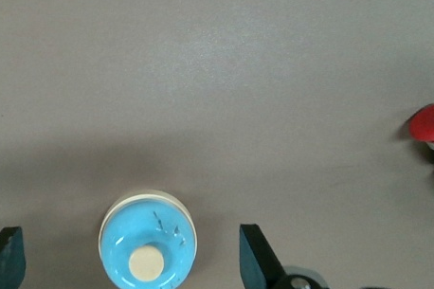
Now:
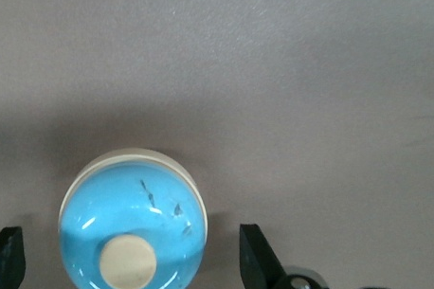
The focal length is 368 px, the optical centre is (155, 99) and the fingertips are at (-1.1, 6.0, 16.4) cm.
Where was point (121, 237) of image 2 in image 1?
[141, 247]
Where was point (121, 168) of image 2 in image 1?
[139, 203]
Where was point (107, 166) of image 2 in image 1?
[130, 202]
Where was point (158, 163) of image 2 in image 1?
[163, 199]
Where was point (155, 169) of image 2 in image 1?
[161, 203]
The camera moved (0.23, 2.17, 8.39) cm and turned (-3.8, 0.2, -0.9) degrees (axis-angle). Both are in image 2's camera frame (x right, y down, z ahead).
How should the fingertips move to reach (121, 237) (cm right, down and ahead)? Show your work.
In image 1: (141, 247)
Lens distortion: small, but the shift is too small to rely on once the turn is undone
Estimated depth ≈ 12.9 cm
Right of the camera = (x - centre x) × depth / focal length = (121 - 155) × 12.9 / 368 = -1.2 cm
Down from the camera = (y - centre y) × depth / focal length = (237 - 99) × 12.9 / 368 = 4.8 cm
Offset = (right, down, depth) - fingertips = (-1.2, 4.8, 12.9) - (-1.1, 6.0, 16.4) = (-0.1, -1.2, -3.5) cm
Is that point where the fingertips would close? maybe
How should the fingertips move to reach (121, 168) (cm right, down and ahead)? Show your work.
In image 1: (139, 203)
Lens distortion: small
With the camera's turn undone = (139, 203) rotated by (3.8, -0.2, 0.9) degrees = (137, 177)
Parallax in x = 137 - 121 = 16 px
Pixels from centre = 137 - 155 = -18 px
Depth = (focal length × move right - pixels from centre × move ahead) / parallax = (368 × 0.23 - (-18) × 8.39) / 16 = (84.64 - (-151.02)) / 16 = 235.66 / 16 = 14.7 cm
Right of the camera = (x - centre x) × depth / focal length = (121 - 155) × 14.7 / 368 = -1.4 cm
Down from the camera = (y - centre y) × depth / focal length = (168 - 99) × 14.7 / 368 = 2.8 cm
Offset = (right, down, depth) - fingertips = (-1.4, 2.8, 14.7) - (-1.1, 6.0, 16.4) = (-0.3, -3.2, -1.7) cm
Is that point where the fingertips would close? no
